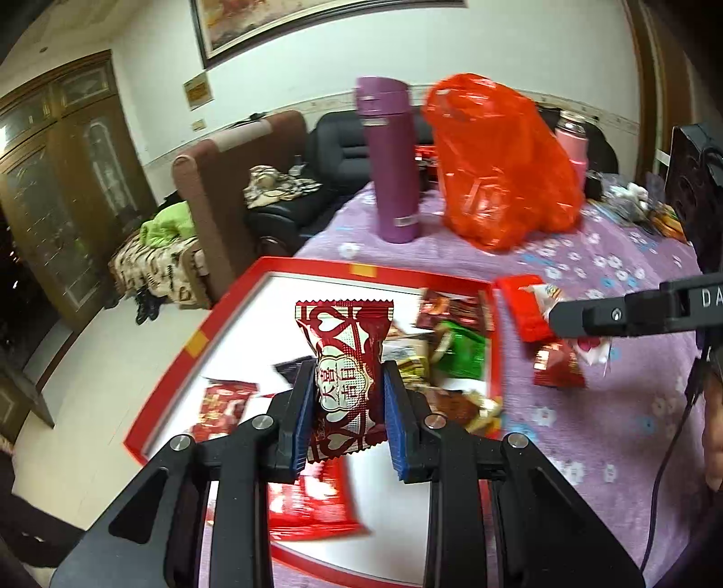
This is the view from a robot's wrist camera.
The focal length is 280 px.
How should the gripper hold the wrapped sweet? Gently, without crushing it.
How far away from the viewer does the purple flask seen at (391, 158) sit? Roughly 302 mm
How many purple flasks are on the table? There is one purple flask on the table.
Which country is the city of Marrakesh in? Marrakesh is in Morocco.
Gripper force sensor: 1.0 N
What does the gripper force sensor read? 1.0 N
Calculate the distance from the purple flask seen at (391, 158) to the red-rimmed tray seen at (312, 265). Roughly 158 mm
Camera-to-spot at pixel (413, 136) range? Roughly 295 mm
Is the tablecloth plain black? No, it is purple with a flower pattern.
